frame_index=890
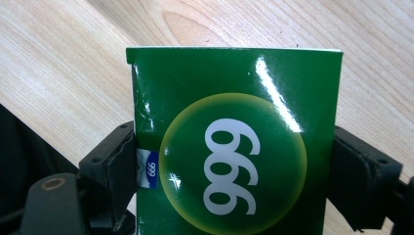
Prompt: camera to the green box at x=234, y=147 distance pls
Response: 76 mm.

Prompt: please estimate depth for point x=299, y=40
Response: 143 mm.

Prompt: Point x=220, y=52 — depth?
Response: 72 mm.

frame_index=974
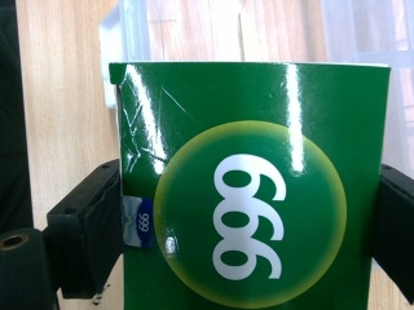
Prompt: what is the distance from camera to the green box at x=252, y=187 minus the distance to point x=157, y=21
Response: -195 mm.

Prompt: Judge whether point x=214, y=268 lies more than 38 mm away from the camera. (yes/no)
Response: Yes.

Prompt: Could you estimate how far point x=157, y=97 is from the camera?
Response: 76 mm.

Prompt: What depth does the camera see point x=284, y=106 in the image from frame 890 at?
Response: 73 mm.

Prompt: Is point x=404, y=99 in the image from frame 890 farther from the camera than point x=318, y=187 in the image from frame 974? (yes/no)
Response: Yes.

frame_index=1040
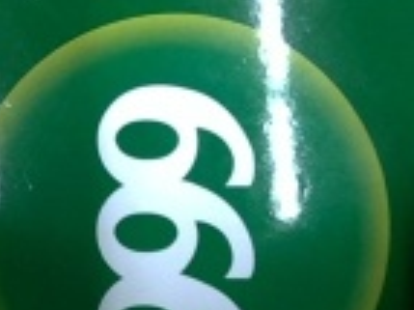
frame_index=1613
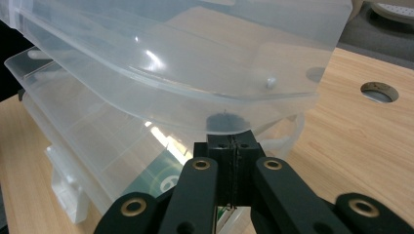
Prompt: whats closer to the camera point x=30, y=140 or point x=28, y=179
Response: Point x=28, y=179.

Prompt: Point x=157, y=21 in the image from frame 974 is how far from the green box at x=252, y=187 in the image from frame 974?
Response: 247 mm.

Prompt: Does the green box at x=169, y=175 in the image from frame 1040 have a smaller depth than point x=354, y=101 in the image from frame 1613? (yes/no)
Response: Yes.

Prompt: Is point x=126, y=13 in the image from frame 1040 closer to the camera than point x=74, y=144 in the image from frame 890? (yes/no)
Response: Yes.

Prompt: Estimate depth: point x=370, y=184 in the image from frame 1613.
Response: 242 mm.

